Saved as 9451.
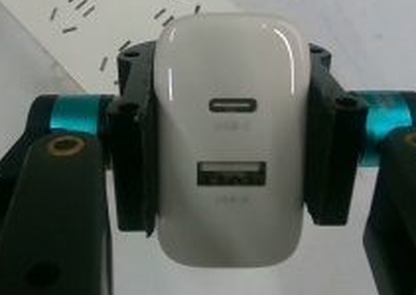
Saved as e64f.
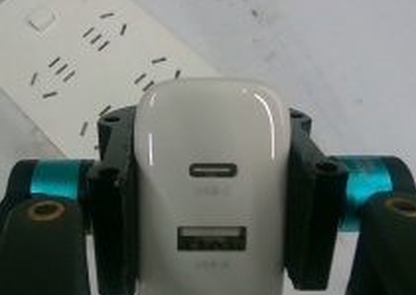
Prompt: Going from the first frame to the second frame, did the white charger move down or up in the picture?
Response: down

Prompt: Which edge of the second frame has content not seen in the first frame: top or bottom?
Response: top

